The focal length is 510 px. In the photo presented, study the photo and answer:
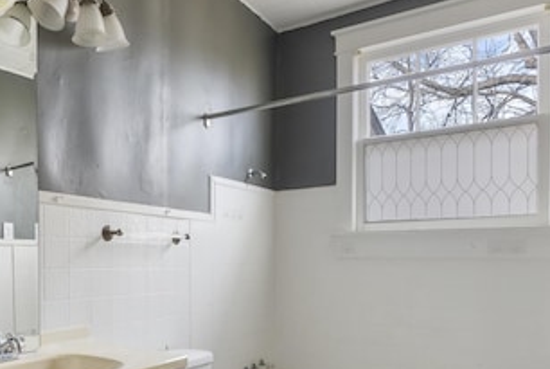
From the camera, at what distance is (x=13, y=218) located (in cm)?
160

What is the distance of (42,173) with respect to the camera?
1735mm

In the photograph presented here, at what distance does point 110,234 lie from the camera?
197cm

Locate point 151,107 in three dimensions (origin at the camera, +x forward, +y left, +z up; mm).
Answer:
(2365, 575, 354)

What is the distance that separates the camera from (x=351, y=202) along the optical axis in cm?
323

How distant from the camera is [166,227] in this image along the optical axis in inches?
92.7

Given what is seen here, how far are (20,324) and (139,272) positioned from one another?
0.67m

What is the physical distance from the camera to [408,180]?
125 inches

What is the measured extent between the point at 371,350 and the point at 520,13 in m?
1.92

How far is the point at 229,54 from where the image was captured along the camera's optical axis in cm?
304

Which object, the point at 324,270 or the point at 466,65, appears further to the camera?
the point at 324,270

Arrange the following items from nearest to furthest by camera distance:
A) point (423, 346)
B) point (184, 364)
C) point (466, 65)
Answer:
1. point (184, 364)
2. point (466, 65)
3. point (423, 346)

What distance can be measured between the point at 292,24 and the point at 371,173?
3.58 feet

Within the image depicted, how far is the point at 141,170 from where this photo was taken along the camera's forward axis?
2248mm

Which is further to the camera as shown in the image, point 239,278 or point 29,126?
point 239,278

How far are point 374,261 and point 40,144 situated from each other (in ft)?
6.80

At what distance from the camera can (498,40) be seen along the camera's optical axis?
3204 millimetres

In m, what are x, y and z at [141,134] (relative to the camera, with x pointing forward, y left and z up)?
(2.28, 0.61, 0.23)

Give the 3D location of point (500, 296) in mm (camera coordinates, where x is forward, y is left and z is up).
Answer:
(2894, -1114, -592)

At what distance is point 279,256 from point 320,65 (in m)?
1.21

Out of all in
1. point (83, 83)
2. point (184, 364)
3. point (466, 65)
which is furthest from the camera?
point (466, 65)

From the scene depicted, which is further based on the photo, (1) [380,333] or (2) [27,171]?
(1) [380,333]

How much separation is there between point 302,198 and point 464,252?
0.94 m
